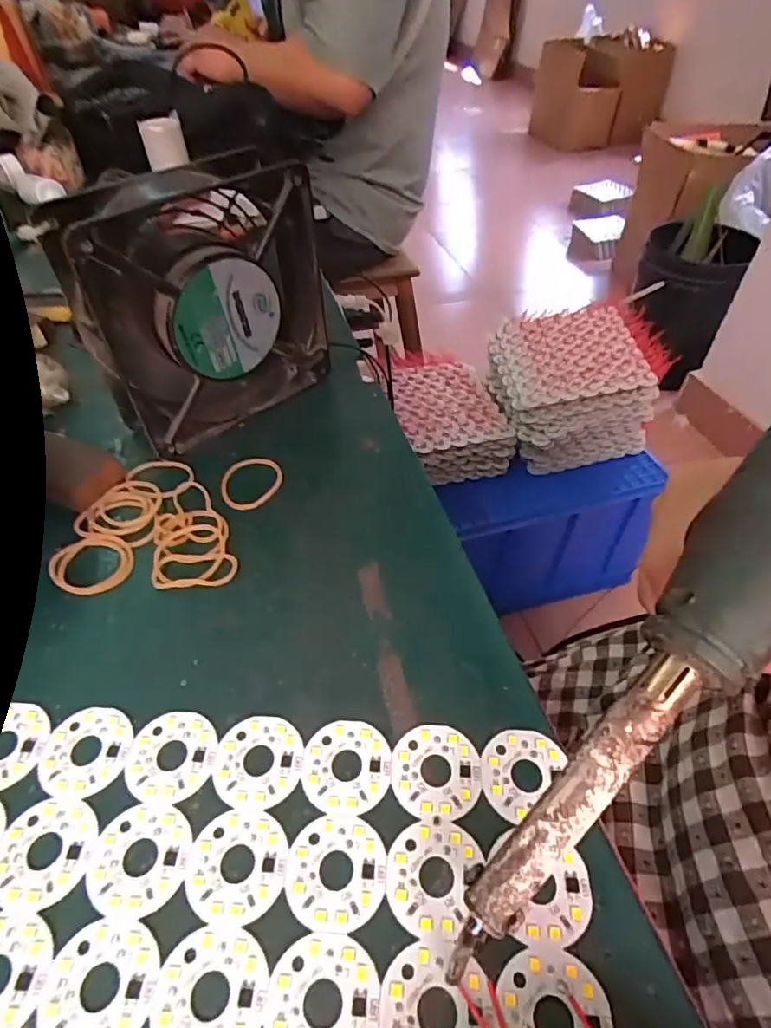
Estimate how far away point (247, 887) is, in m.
0.167
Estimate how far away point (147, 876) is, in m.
0.168
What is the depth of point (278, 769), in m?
0.188
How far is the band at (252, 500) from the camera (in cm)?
28.5
